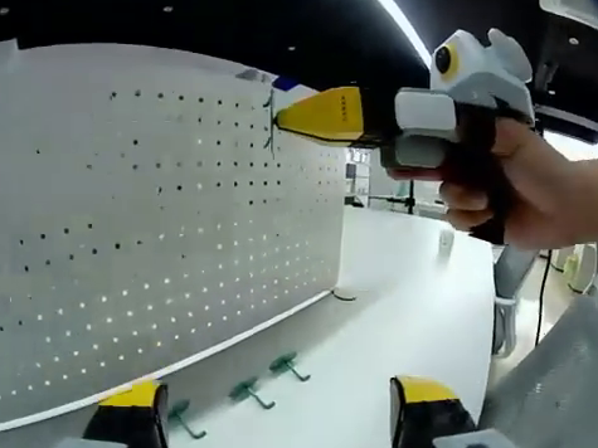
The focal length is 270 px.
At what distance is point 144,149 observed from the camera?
0.23 metres

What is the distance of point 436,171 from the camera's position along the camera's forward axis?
15.5 centimetres

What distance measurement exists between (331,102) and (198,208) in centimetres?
21.4

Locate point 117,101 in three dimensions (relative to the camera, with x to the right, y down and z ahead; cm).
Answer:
(-17.1, -12.9, 19.7)

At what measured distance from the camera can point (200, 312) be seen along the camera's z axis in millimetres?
311

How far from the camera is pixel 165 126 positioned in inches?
9.61

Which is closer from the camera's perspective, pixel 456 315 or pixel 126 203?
pixel 126 203

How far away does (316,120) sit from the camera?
13.9 cm

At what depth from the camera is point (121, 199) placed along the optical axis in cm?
22.0

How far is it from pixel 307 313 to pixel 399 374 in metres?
0.21

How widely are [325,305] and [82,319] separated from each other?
418 mm

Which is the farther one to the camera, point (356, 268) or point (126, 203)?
point (356, 268)

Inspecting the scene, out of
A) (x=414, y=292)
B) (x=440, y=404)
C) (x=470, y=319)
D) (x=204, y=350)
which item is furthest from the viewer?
(x=414, y=292)

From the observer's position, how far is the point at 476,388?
0.25 m

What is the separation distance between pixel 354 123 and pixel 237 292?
11.55 inches

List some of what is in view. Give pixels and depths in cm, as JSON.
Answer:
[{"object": "pegboard", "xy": [122, 217], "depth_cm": 22.3}]

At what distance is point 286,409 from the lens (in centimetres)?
24.2

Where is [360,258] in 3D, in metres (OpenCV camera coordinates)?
(0.192, 0.104, 0.805)
